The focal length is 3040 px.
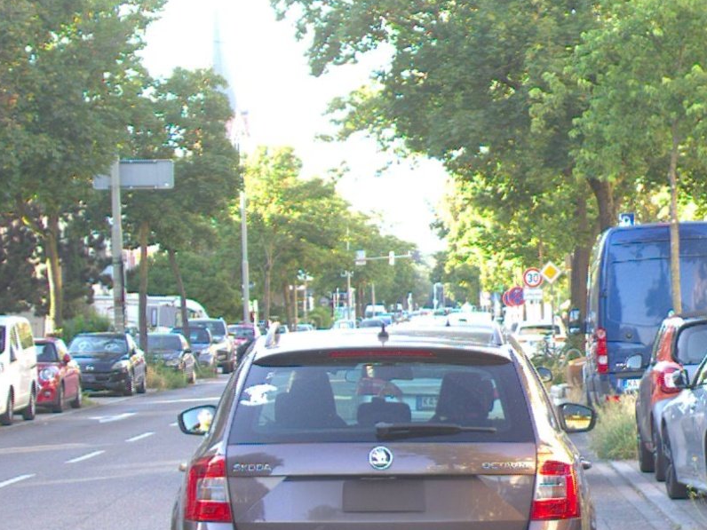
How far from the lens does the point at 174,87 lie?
65441 mm

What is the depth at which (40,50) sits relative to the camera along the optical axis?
4641 cm

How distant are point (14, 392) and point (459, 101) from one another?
9335 mm

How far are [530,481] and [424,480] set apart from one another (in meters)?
0.40

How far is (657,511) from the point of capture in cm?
2404

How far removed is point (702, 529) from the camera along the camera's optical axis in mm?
21911

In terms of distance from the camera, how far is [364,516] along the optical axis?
11.4m

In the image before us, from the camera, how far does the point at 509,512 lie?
11.5 meters

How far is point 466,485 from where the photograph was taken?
1143 centimetres

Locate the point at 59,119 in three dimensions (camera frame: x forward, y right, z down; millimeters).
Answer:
(49825, -4776, -2342)

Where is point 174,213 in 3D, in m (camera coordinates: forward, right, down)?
(79.31, -4.63, -1.33)

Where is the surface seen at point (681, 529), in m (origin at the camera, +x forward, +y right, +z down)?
(22.02, 2.39, 1.91)

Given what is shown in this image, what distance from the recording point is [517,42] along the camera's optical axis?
48.6 meters

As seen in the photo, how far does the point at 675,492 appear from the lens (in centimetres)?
2628
